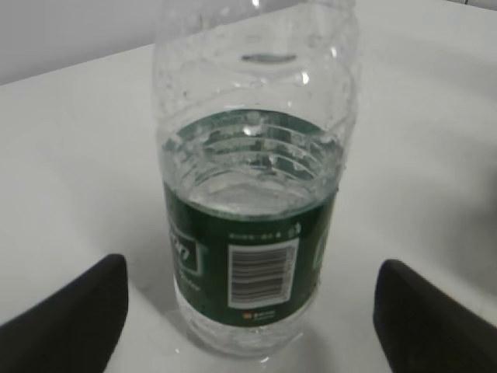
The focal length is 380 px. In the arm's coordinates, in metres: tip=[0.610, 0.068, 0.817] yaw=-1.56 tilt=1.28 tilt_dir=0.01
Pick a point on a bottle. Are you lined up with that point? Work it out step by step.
Bottle: at (252, 232)
Going straight down, the gripper lands at: (255, 274)
Error right in the picture ~ 0.000 m
Error up in the picture ~ -0.002 m
Picture right, in the arm's axes = (cos(yaw), sin(yaw)) = (cos(-1.56), sin(-1.56)) = (0.011, -1.000)
Picture up, in the arm's axes = (-sin(yaw), cos(yaw)) = (1.000, 0.011)
Move = error right * picture right + error up * picture up = 0.000 * (0.011, -1.000) + (-0.002) * (1.000, 0.011) = (-0.002, 0.000) m
Target = tip + move = (0.610, 0.068) + (-0.002, 0.000) = (0.608, 0.068) m
Distance to move = sqrt((-0.002)**2 + 0.000**2) = 0.002 m
Lined up (within 0.02 m)? 0.002 < 0.02, so yes
